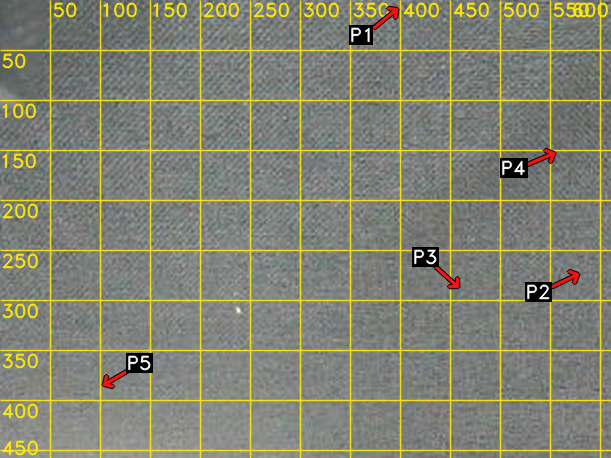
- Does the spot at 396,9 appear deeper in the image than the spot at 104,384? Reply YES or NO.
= NO.
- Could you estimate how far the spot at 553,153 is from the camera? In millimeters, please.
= 349
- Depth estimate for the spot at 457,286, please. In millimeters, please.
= 379
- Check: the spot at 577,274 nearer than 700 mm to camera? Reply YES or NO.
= YES.
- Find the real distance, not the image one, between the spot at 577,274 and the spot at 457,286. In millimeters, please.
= 45
